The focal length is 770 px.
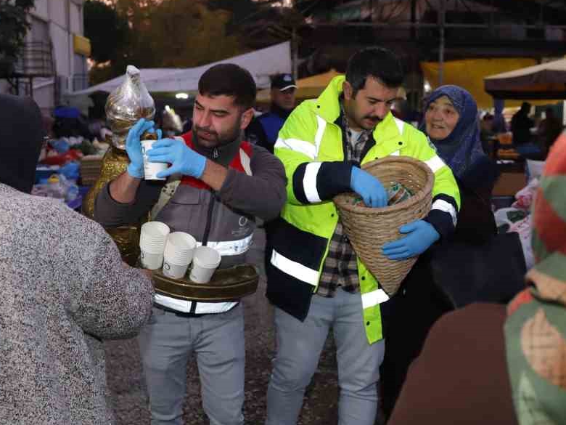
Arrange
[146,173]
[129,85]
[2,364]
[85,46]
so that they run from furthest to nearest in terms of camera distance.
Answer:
[85,46], [129,85], [146,173], [2,364]

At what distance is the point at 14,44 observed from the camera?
42.9 feet

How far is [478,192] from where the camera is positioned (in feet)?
13.2

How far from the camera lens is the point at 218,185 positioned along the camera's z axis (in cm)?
293

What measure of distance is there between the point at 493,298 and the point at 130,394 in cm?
276

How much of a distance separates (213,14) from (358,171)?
139 feet

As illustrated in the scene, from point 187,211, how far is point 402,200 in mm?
921

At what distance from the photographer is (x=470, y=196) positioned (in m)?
3.94

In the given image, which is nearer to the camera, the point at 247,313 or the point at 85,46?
the point at 247,313

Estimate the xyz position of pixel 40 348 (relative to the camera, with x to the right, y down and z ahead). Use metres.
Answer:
(-0.61, 0.34, 1.89)

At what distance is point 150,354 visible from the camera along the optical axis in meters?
3.15

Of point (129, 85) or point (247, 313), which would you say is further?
point (247, 313)

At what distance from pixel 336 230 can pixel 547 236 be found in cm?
234

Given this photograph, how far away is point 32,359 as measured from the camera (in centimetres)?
188

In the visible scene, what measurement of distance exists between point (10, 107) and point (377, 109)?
181 centimetres

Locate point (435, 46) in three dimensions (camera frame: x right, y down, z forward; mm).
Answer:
(3535, -3853, 18132)

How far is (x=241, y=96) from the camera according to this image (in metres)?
3.14

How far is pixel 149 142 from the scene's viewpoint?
2877mm

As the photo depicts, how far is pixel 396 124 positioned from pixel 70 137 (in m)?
12.8

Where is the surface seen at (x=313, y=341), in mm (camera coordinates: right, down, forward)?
(136, 590, 3497)

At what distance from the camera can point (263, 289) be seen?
25.3 ft

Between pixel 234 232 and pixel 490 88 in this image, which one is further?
pixel 490 88

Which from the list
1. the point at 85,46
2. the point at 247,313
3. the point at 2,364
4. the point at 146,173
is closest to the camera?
the point at 2,364
